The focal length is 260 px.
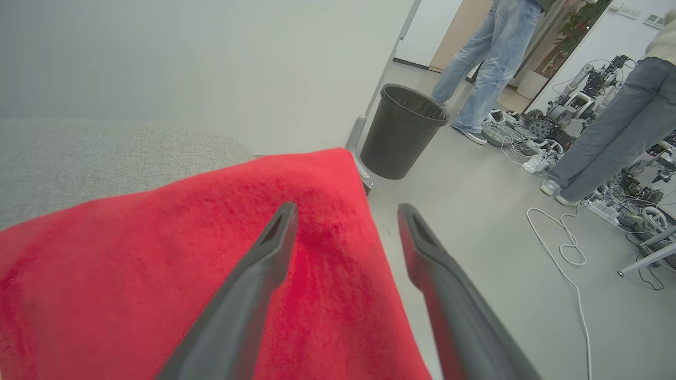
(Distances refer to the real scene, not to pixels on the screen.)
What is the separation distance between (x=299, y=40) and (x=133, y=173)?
53.1cm

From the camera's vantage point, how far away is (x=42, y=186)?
0.217m

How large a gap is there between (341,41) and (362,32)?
67 mm

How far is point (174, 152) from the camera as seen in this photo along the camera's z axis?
0.313m

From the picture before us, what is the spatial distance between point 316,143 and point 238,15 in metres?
0.449

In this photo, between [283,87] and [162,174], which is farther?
[283,87]

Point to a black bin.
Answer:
[396, 143]

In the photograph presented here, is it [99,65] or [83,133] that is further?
[99,65]

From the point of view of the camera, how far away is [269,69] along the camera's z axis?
655 millimetres

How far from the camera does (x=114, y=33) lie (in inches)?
18.30

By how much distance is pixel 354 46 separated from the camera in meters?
0.730

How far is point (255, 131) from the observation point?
0.764m

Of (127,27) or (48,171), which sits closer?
(48,171)

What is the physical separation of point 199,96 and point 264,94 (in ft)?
0.521

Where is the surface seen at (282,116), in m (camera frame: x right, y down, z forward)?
(-0.157, -0.212, 0.775)

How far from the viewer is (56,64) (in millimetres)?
451

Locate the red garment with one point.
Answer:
[131, 254]

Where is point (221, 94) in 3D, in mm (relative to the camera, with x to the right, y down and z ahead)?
(-281, -230, 639)

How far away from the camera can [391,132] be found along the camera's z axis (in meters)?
0.939
